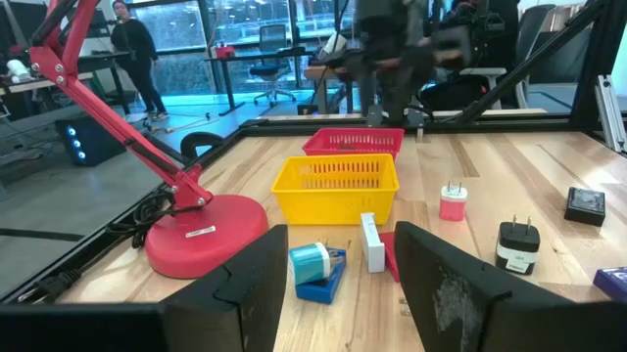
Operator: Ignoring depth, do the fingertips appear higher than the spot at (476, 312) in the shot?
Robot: Yes.
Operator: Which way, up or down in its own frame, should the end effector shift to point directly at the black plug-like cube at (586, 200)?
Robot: Down.
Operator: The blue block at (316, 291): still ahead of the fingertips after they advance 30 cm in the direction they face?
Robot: No.
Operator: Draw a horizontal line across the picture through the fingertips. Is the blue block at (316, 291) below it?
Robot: Yes.
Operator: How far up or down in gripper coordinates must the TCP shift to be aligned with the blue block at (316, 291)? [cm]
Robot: Down by 14.1 cm.
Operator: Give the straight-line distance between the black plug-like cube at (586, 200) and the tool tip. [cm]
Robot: Roughly 40.9 cm.
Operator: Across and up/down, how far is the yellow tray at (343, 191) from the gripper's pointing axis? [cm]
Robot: Right by 2.1 cm and down by 8.2 cm.
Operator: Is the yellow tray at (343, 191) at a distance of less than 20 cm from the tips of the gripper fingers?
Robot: No.
